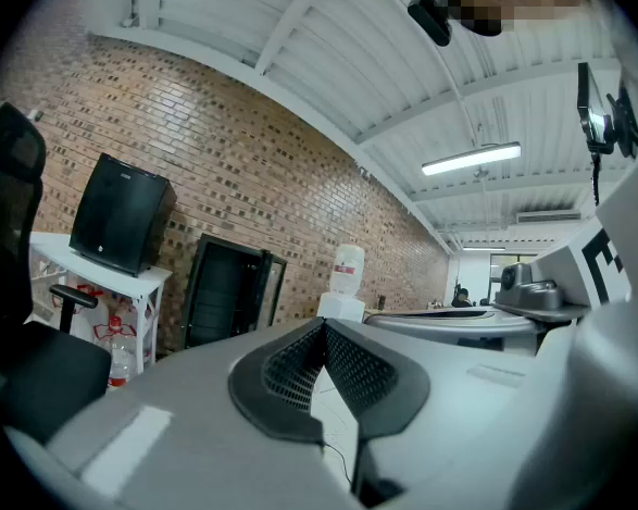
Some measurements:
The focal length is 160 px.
Can you tell how far the spot at pixel column 219, row 336 is from the camera?
Answer:
about 3.3ft
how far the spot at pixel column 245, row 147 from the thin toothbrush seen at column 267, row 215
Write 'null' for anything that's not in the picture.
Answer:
null
